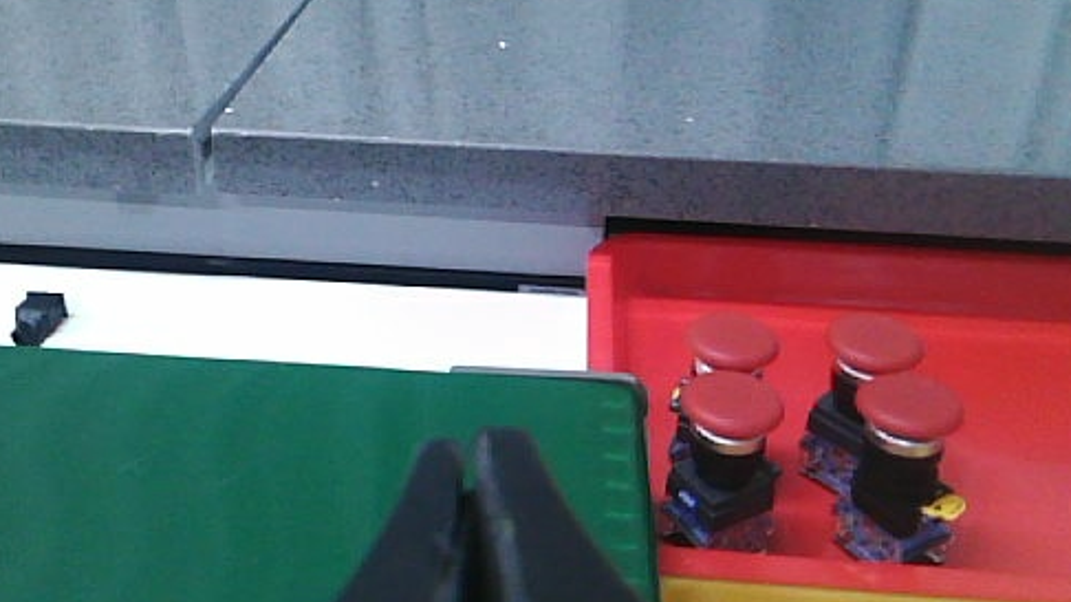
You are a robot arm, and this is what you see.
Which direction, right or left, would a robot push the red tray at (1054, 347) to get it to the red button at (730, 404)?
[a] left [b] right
[a]
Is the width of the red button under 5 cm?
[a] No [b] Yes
[b]
